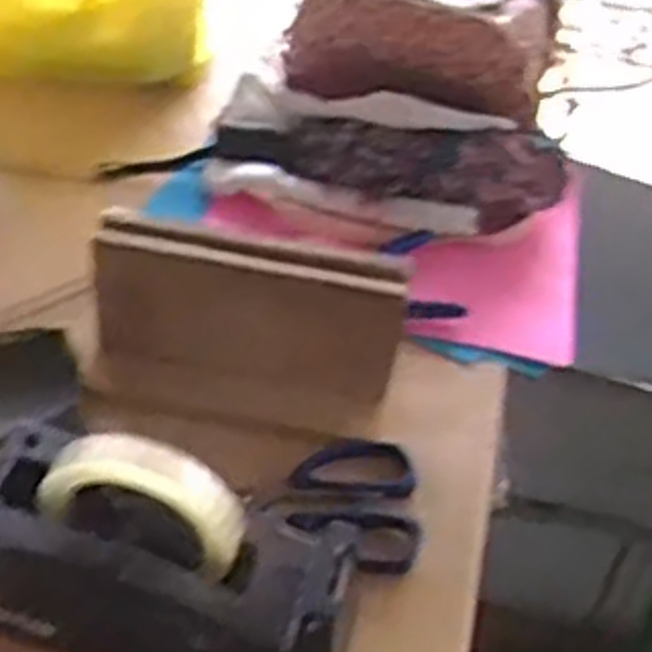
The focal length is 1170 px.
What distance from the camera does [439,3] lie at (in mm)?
898

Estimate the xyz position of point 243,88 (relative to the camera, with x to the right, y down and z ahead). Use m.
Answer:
(-0.070, -0.200, 0.975)

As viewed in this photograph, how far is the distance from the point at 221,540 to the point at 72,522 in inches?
3.21

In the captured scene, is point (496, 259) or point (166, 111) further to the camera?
point (166, 111)

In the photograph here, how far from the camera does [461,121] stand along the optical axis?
91.4 cm

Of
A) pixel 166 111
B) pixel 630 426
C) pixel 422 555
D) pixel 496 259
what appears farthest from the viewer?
pixel 630 426

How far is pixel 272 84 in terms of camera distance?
952mm

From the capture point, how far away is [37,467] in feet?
2.117

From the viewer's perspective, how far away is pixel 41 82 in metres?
1.036

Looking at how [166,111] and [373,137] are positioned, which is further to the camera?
[166,111]

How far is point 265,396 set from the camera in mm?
787

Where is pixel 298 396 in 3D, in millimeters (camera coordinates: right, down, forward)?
(-18, 46, 785)

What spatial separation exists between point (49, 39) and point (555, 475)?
2.758 ft

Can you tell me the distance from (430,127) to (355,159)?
65mm

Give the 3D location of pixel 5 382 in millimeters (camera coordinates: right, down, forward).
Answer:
(-211, 36, 779)

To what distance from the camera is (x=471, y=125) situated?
91.4 centimetres

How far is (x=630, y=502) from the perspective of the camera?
1473 mm

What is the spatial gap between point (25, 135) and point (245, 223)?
238 mm

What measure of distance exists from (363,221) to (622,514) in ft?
2.381

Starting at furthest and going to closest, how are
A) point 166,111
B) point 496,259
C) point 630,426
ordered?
point 630,426 > point 166,111 > point 496,259

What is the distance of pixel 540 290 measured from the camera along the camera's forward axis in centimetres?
91.7

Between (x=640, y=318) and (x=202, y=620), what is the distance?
30.84 inches

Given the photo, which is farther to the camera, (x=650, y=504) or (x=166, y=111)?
(x=650, y=504)
